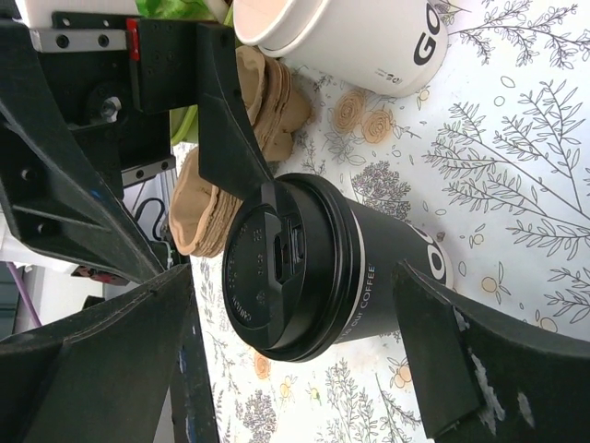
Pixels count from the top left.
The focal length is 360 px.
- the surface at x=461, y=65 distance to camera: 23.5 cm
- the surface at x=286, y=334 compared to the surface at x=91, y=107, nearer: the surface at x=286, y=334
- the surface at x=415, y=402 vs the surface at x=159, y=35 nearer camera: the surface at x=159, y=35
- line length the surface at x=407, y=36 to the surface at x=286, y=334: 18.8 cm
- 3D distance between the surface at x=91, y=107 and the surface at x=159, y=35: 5.3 cm
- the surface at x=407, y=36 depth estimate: 21.8 cm
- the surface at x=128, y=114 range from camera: 21.2 cm
